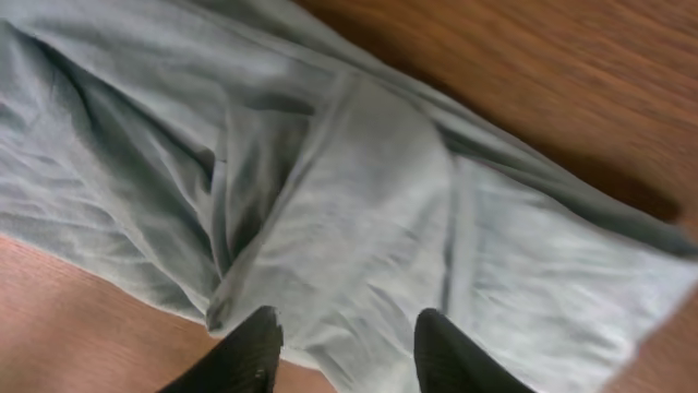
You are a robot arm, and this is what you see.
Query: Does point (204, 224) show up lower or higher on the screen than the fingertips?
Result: In the photo, point (204, 224) appears higher than the fingertips.
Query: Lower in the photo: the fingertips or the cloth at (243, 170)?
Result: The fingertips are lower in the photo.
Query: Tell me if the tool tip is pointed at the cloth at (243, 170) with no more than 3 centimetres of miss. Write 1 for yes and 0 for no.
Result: 0
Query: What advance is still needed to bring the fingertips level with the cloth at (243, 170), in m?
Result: About 0.071 metres along the axis.
